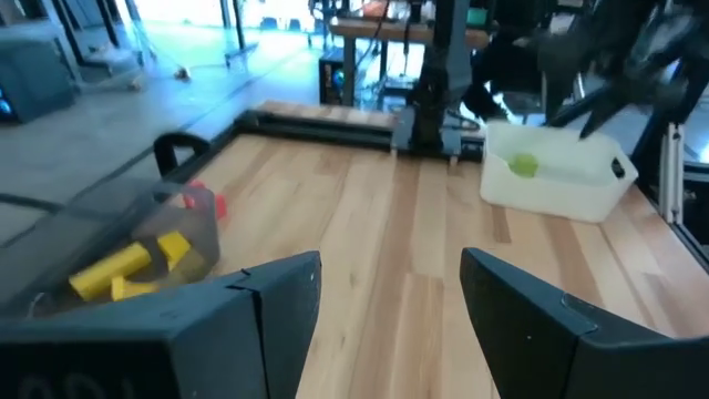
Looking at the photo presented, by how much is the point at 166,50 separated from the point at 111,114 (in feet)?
5.944

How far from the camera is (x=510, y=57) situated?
198.0cm

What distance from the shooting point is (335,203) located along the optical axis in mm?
537

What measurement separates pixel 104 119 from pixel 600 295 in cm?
348.1

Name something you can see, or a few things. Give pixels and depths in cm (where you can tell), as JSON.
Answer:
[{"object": "grey tray", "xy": [139, 249], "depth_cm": 41.3}, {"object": "green block", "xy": [523, 165]}]

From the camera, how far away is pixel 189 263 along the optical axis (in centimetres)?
36.9

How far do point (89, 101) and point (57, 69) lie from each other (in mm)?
332

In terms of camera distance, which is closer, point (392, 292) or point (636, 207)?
point (392, 292)

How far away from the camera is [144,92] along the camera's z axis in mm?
3369

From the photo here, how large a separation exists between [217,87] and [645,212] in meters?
3.704

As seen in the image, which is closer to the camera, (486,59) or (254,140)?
(254,140)

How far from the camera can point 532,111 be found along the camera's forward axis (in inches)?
83.84

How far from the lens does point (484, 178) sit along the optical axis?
54.1cm

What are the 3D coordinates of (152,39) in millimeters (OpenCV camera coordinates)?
(-2692, -2147, 4651)

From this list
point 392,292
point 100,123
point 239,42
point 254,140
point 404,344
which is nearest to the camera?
point 404,344

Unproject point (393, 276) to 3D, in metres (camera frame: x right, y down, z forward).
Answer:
(0.042, 0.085, 0.420)

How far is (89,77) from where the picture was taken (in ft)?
11.593

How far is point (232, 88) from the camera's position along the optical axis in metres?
3.526
